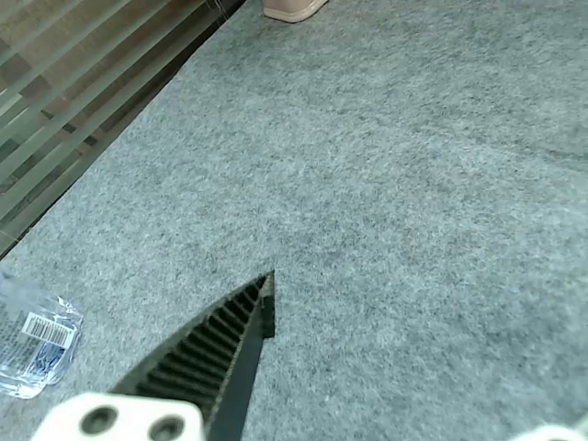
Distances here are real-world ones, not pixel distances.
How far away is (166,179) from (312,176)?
11.0cm

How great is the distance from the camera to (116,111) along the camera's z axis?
0.38 m

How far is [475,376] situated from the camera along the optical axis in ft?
0.51

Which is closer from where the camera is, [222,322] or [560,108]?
[222,322]

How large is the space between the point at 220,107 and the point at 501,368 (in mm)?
250

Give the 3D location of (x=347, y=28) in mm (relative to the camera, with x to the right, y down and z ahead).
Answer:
(46, -142, 318)

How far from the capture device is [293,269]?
0.21m

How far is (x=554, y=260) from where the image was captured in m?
0.17

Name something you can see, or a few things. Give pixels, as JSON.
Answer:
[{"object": "plastic bottle", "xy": [28, 341]}]

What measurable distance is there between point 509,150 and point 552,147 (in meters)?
0.02

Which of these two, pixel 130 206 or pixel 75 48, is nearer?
pixel 130 206

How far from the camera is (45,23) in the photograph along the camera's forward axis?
36.9 centimetres

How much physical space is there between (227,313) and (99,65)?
37.6 centimetres

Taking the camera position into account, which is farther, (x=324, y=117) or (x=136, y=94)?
(x=136, y=94)

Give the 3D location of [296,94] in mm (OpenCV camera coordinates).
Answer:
(7, -86, 295)

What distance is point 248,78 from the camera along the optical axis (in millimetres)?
325

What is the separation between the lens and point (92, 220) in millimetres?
302

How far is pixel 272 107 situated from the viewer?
29.5cm
